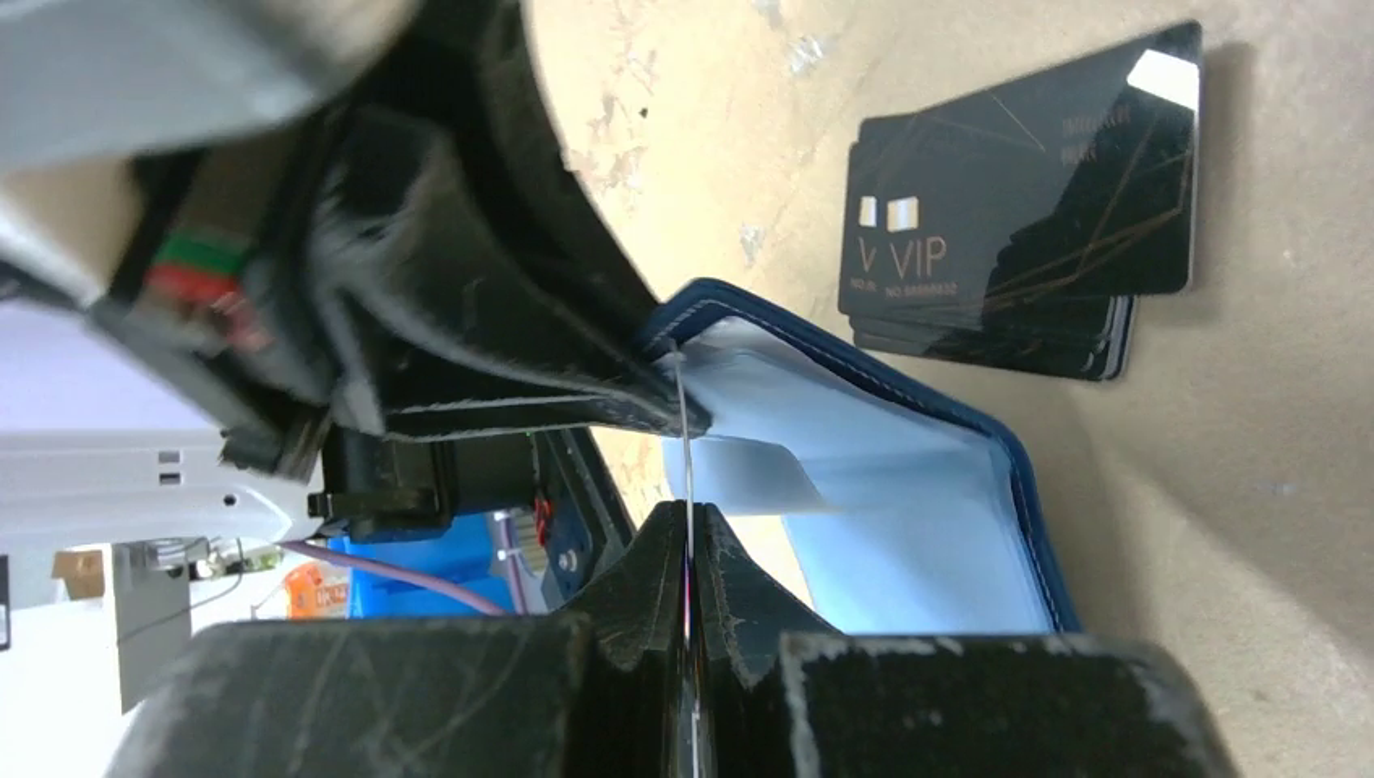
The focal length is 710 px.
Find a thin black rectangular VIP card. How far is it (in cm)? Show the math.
Location: (1018, 198)
Endpoints: (1008, 83), (1037, 298)
Size in the image = sqrt((1037 - 1008)^2 + (298 - 83)^2) = 217 px
Actual size ≈ 5.3 cm
Depth = focal length * actual size / size in the image = 710 * 5.3 / 217 = 17.3 cm
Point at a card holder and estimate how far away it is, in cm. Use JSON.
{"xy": [961, 579], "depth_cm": 19.6}
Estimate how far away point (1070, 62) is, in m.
0.157
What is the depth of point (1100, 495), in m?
0.169
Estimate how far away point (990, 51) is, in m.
0.187
